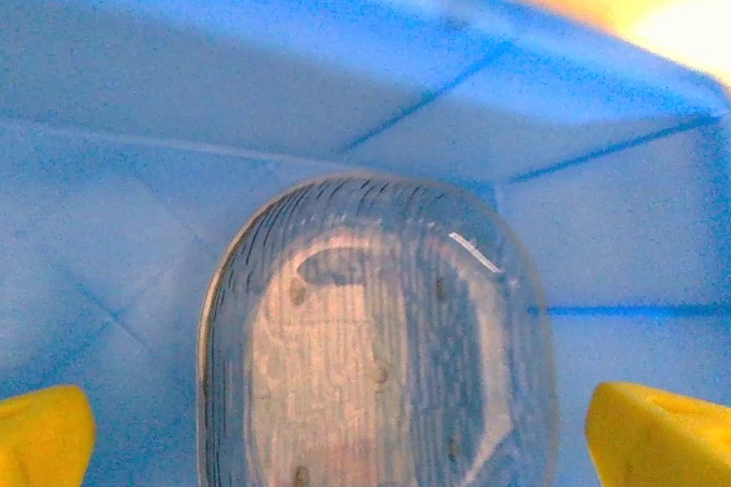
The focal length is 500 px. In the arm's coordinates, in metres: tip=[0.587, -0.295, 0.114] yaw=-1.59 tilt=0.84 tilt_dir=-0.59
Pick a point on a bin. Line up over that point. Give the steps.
Bin: pixel (116, 114)
Spot straight below the gripper: (218, 383)
Gap right in the image: about -0.038 m
Gap up in the image: about 0.075 m
Image right, in the arm's axes = (cos(yaw), sin(yaw)) = (cos(-1.59), sin(-1.59)) = (-0.019, -1.000)
Image up, in the arm's axes = (-sin(yaw), cos(yaw)) = (1.000, -0.019)
Move = gap right * image right + gap up * image up = -0.038 * (-0.019, -1.000) + 0.075 * (1.000, -0.019) = (0.076, 0.037) m
Goal = tip + move = (0.587, -0.295) + (0.076, 0.037) = (0.663, -0.258) m
Length of the move = sqrt(0.076^2 + 0.037^2) = 0.085 m
Already lined up (within 0.02 m)? 0.085 >= 0.02, so no
